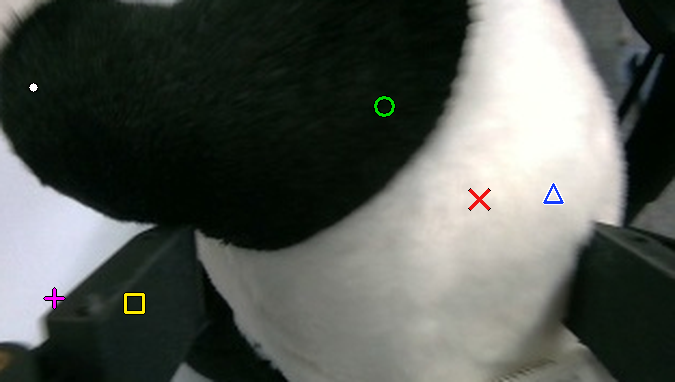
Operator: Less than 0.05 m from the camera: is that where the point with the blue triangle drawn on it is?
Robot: Nope
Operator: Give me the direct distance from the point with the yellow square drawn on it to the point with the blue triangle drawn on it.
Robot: 0.087 m
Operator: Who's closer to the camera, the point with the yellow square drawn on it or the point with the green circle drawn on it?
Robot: The point with the yellow square drawn on it
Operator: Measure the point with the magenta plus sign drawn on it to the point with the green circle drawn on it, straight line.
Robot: 0.182 m
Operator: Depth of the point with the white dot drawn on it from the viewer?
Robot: 0.075 m
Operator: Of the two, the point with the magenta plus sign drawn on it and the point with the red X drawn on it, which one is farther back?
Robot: The point with the magenta plus sign drawn on it
